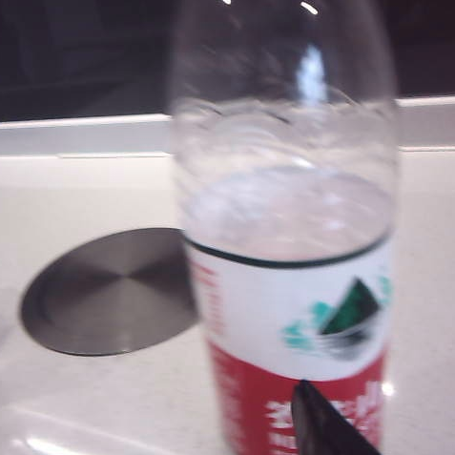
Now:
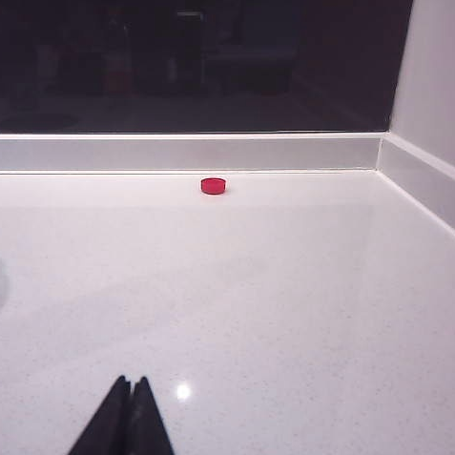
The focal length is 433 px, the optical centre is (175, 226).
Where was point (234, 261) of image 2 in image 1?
out of view
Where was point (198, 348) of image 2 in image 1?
out of view
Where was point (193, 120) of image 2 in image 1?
out of view
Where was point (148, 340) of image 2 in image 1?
out of view
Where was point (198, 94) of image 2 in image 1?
out of view
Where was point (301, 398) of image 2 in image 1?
out of view
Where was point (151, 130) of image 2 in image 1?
out of view
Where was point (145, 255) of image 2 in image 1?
out of view
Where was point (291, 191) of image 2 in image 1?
out of view
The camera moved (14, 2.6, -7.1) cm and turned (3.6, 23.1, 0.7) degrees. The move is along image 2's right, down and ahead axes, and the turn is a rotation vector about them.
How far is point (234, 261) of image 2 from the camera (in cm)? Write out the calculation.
Same point in image 1: out of view, so can't triangulate
Depth by eye ≈ 40.2 cm
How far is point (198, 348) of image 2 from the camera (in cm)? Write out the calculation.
Same point in image 1: out of view, so can't triangulate
Depth by eye ≈ 29.1 cm
